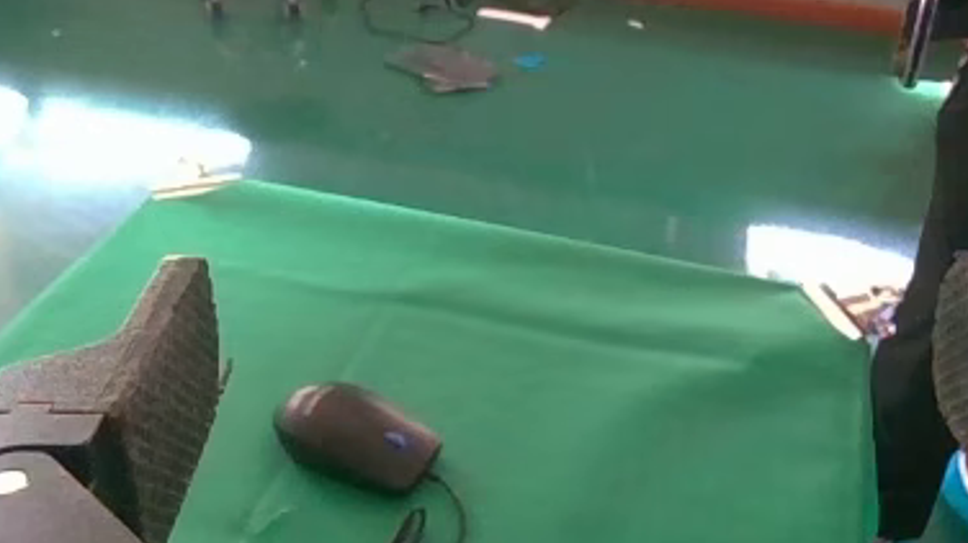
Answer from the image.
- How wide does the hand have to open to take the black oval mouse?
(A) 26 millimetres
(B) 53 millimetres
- (B)
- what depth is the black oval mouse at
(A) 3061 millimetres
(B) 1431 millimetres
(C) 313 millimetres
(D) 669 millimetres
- (D)
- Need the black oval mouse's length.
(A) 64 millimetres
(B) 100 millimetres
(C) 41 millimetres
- (B)
